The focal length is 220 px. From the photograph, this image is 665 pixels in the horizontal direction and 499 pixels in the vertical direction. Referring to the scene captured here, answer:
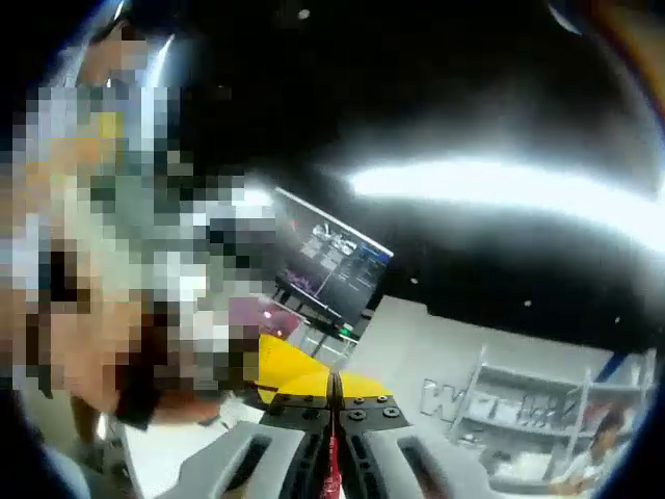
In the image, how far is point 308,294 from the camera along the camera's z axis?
0.752 meters

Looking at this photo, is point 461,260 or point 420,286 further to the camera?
point 420,286

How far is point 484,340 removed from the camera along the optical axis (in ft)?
7.775

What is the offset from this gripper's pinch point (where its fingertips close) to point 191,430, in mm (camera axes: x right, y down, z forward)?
(-267, 238, 123)

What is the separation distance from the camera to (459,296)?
2.528m

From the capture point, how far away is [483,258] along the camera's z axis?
76.00 inches

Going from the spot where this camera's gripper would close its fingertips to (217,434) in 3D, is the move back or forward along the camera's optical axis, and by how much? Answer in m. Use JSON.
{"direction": "forward", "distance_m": 0.178}

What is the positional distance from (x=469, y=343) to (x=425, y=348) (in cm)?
63.5

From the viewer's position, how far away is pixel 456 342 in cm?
256.8

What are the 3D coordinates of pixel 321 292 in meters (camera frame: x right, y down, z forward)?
(-0.042, 0.086, 0.758)

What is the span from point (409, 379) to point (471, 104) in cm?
303.8

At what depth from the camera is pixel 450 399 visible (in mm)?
2082

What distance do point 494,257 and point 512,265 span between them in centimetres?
24.6

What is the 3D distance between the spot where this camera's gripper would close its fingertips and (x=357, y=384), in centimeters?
3.2

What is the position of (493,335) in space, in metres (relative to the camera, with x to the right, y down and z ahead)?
(2.200, 0.930, 2.355)

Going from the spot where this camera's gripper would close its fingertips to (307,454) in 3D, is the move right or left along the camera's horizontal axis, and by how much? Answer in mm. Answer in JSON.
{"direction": "left", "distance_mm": 19}

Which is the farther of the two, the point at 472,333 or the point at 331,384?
the point at 472,333

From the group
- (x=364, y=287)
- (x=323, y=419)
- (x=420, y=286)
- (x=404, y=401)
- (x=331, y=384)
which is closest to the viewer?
(x=323, y=419)

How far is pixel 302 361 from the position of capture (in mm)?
127

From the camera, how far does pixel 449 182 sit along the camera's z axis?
1381mm

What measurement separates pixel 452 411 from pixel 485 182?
2492 millimetres

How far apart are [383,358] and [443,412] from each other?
109.8 centimetres

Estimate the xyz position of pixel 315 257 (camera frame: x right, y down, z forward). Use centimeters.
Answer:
(-6.7, -3.9, 80.9)

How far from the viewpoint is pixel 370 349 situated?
2799 mm

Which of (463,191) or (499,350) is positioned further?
(499,350)

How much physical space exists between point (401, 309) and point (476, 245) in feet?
4.904

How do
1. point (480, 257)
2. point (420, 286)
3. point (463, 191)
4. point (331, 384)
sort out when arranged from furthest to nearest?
point (420, 286), point (480, 257), point (463, 191), point (331, 384)
